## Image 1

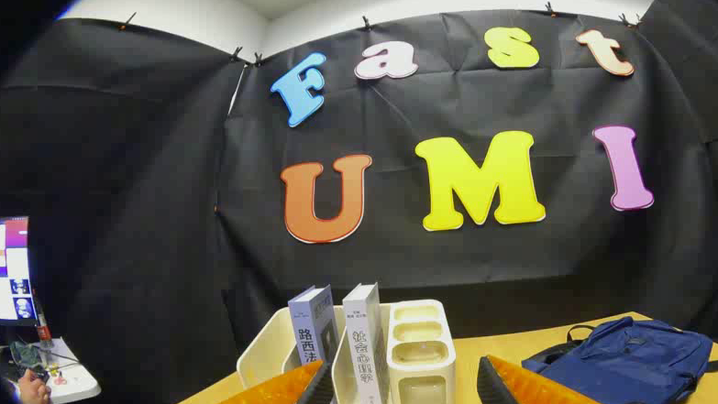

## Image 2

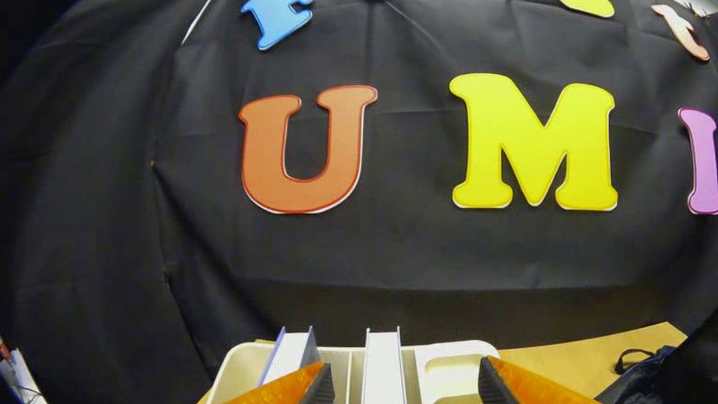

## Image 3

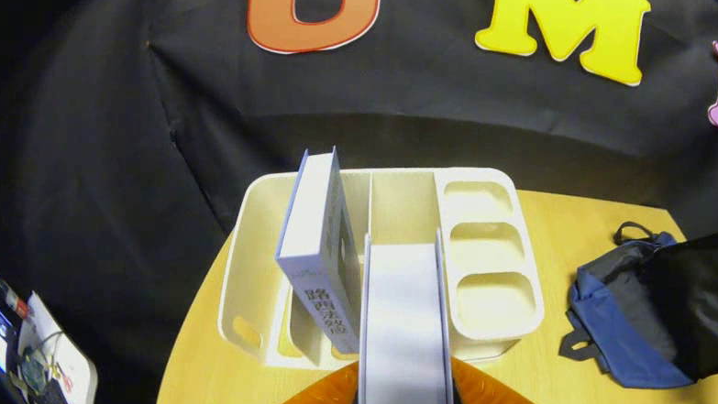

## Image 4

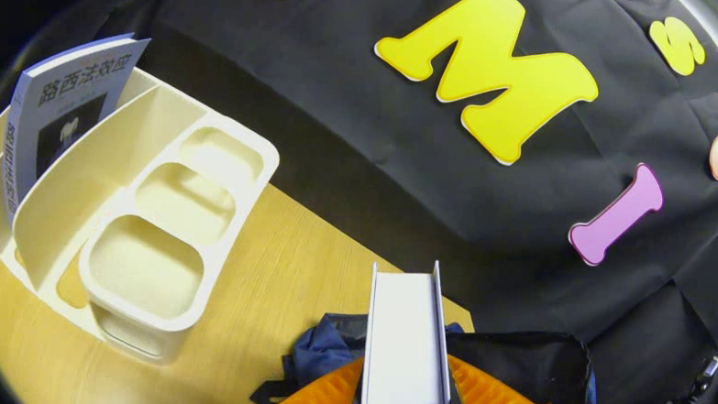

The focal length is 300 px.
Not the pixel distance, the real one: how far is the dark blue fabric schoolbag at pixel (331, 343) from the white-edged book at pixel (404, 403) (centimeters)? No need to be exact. I get 29 cm.
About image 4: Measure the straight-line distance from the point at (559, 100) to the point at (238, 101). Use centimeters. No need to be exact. It's about 59 cm.
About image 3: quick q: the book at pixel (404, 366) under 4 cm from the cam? No
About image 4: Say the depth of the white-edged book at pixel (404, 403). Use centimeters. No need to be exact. I'd estimate 8 cm.
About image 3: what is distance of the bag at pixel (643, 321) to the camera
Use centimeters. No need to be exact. Somewhere near 27 cm.
